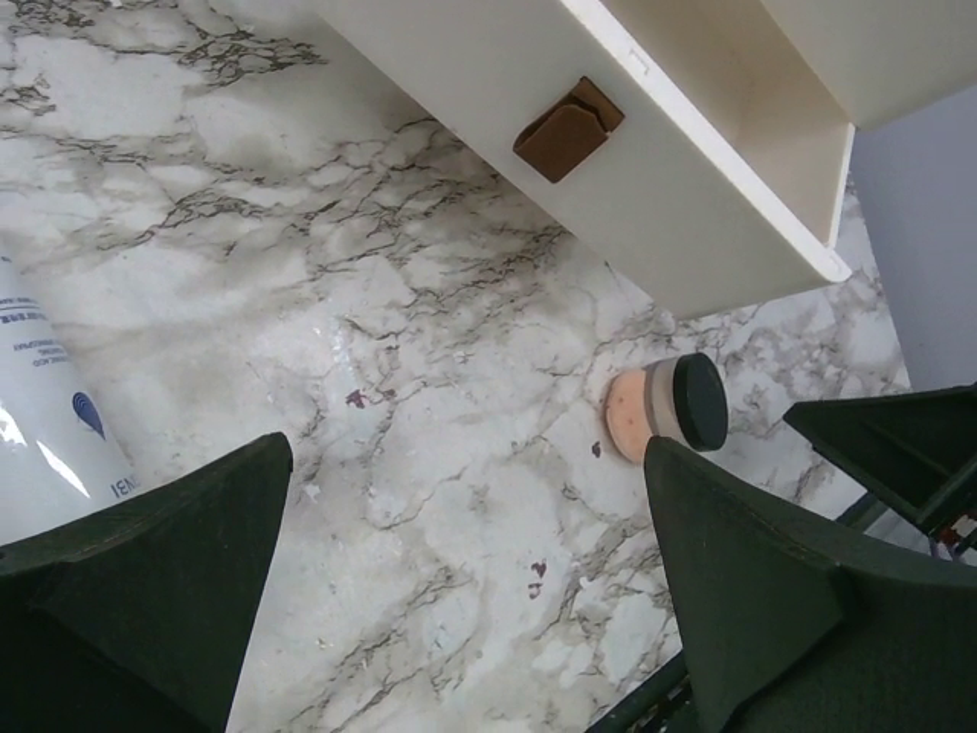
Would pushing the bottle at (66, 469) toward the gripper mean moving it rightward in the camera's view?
yes
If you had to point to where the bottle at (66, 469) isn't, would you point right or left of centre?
right
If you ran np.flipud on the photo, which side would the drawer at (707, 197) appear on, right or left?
right
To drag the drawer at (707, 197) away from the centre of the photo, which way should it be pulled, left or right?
right
